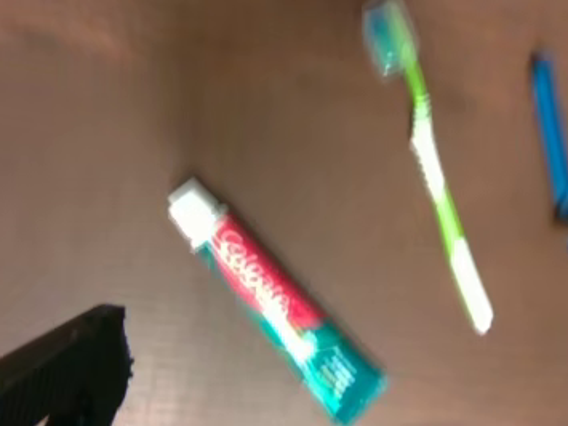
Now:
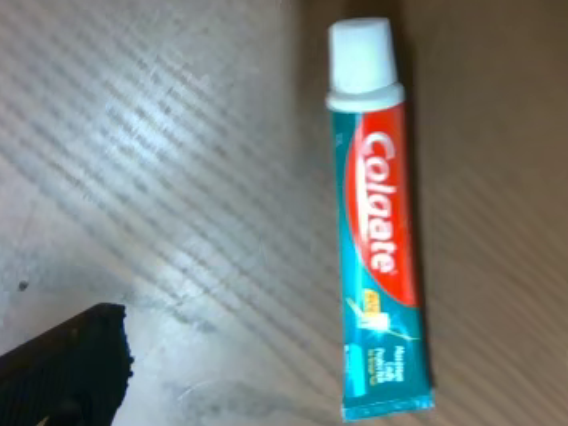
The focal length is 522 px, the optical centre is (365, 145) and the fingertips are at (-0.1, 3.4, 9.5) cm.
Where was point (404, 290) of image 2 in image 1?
[305, 315]
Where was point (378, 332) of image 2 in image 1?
[312, 355]
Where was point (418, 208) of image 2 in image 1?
[281, 259]
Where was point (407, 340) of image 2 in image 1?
[334, 348]
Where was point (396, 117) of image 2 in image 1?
[229, 220]
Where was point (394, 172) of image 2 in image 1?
[248, 246]
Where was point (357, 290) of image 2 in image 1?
[279, 334]
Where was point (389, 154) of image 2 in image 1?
[239, 239]
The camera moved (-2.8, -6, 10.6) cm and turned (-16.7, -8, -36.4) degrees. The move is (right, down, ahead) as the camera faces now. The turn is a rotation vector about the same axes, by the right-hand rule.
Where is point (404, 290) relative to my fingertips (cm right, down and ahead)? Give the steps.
Same point in image 1: (305, 315)
Lens distortion: small
Without the rotation = (305, 315) rotated by (16.7, 8, 36.4) degrees = (336, 123)
Parallax in y = 123 - 290 = -167 px
Pixels from centre = 123 - 145 = -22 px
Depth = (focal length * move down - pixels from centre * move ahead) / parallax = (522 * (-6) - (-22) * 10.6) / (-167) = (-3132 - (-233.2)) / (-167) = -2898.8 / (-167) = 17.4 cm
Right of the camera = (x - centre x) * depth / focal length = (404 - 365) * 17.4 / 522 = 1.3 cm
Down from the camera = (y - centre y) * depth / focal length = (290 - 145) * 17.4 / 522 = 4.8 cm
Offset = (right, down, depth) - fingertips = (1.3, 4.8, 17.4) - (-0.1, 3.4, 9.5) = (1.4, 1.4, 7.9) cm
Between the fingers? no
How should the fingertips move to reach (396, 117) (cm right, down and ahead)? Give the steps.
Same point in image 1: (229, 220)
Lens distortion: small
Without the rotation = (229, 220) rotated by (16.7, 8, 36.4) degrees = (328, 4)
Parallax in y = 4 - 117 = -113 px
Pixels from centre = 4 - 145 = -141 px
Depth = (focal length * move down - pixels from centre * move ahead) / parallax = (522 * (-6) - (-141) * 10.6) / (-113) = (-3132 - (-1494.6)) / (-113) = -1637.4 / (-113) = 14.5 cm
Right of the camera = (x - centre x) * depth / focal length = (396 - 365) * 14.5 / 522 = 0.9 cm
Down from the camera = (y - centre y) * depth / focal length = (117 - 145) * 14.5 / 522 = -0.8 cm
Offset = (right, down, depth) - fingertips = (0.9, -0.8, 14.5) - (-0.1, 3.4, 9.5) = (1.0, -4.2, 5.0) cm
Between the fingers? no
